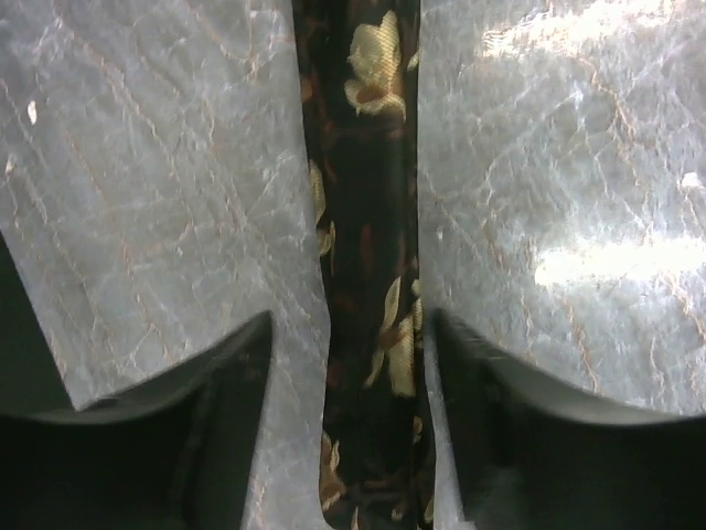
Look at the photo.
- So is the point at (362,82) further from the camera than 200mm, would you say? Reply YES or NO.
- NO
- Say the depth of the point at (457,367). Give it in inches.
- around 4.4in
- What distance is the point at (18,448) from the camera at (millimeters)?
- around 41mm
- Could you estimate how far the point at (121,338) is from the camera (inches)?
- around 7.5in
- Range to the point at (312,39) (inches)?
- around 5.2in
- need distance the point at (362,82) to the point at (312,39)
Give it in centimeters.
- around 2.4cm
